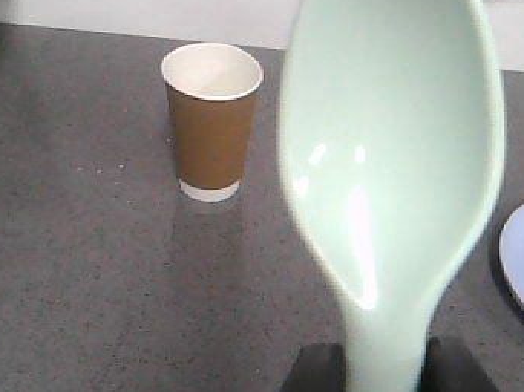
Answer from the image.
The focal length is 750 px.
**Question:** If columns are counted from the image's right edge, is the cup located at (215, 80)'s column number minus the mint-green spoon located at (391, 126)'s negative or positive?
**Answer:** Positive

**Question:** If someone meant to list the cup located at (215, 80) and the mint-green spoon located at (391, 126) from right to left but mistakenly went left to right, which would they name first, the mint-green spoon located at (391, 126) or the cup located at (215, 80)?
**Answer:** The cup

